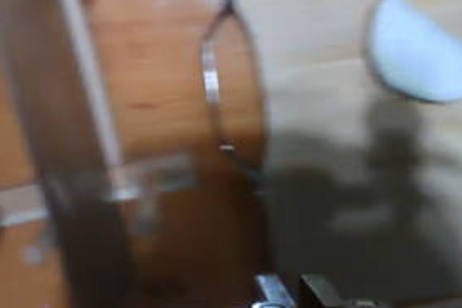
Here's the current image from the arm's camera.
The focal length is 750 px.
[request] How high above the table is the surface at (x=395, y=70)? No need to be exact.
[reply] 0.03 m
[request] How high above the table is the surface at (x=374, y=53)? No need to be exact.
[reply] 0.03 m
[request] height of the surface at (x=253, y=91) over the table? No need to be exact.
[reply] 0.00 m
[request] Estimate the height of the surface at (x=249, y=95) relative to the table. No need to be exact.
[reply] 0.00 m
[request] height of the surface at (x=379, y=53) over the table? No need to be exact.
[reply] 0.03 m
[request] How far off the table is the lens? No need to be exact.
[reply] 0.40 m
